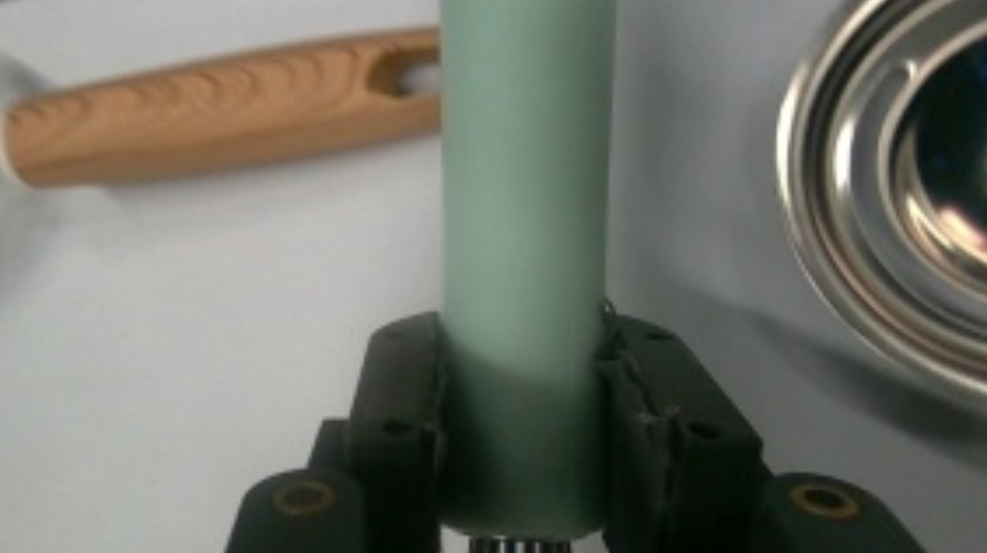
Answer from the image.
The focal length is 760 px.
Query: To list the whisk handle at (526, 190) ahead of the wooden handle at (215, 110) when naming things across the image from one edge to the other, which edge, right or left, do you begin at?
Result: right
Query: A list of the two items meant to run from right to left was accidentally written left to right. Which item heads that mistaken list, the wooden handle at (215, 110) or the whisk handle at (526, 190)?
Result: the wooden handle
